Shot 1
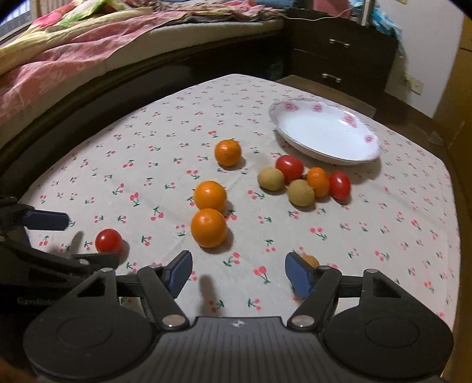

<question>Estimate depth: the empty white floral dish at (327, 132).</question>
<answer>13.3 inches</answer>
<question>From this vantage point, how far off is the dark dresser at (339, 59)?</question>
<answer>32.8 inches</answer>
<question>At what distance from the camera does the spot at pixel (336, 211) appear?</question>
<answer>9.5 inches</answer>
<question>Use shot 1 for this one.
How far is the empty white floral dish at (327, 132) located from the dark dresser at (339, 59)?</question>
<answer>33.7 inches</answer>
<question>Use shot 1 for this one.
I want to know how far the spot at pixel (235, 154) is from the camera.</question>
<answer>10.4 inches</answer>
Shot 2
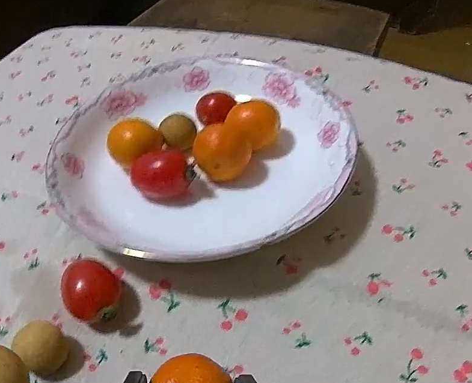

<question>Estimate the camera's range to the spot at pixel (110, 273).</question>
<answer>8.5 inches</answer>
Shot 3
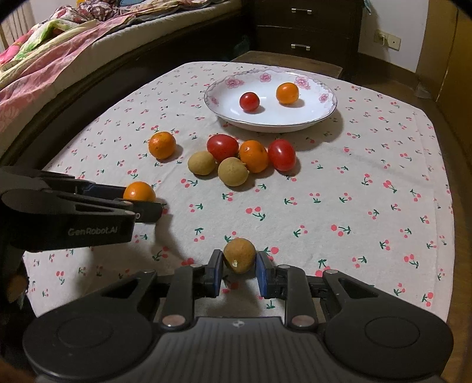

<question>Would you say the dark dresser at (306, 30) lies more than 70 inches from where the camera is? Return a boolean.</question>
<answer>false</answer>
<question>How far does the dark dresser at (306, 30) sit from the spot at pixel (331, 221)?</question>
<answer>41.3 inches</answer>
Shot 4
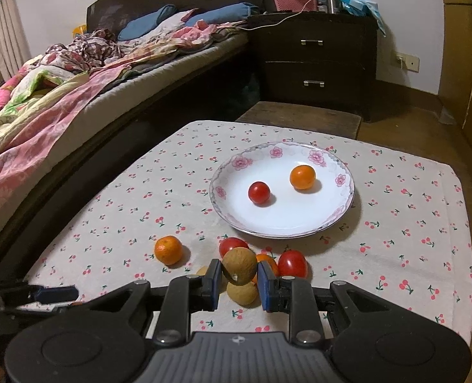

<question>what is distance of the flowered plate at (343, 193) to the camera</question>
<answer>11.0 inches</answer>
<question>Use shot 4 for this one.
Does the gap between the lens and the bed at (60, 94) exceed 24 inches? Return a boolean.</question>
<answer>false</answer>
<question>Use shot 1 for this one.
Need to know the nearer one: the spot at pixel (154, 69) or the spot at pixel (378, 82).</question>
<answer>the spot at pixel (154, 69)</answer>
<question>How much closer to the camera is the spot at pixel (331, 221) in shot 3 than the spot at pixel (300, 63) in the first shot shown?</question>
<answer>29.8 inches</answer>
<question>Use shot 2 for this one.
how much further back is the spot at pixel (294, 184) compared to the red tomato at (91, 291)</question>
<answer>2.4 inches</answer>
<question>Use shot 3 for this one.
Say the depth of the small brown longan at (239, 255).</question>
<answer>5.6 inches</answer>
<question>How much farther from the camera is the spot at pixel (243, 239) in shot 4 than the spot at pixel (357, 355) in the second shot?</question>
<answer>3.3 inches</answer>
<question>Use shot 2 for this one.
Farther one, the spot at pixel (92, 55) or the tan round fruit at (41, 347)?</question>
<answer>the spot at pixel (92, 55)</answer>
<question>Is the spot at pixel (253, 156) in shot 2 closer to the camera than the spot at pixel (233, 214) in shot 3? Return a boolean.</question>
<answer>false</answer>
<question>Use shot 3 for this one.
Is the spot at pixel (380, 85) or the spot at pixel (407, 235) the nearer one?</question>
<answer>the spot at pixel (407, 235)</answer>
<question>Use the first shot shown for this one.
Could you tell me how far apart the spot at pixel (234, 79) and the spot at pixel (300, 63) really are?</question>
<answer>28.2 inches</answer>
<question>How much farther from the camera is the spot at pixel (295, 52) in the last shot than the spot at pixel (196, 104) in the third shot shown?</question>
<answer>22.9 inches</answer>
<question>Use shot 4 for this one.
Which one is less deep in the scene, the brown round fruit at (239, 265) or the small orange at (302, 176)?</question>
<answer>the brown round fruit</answer>
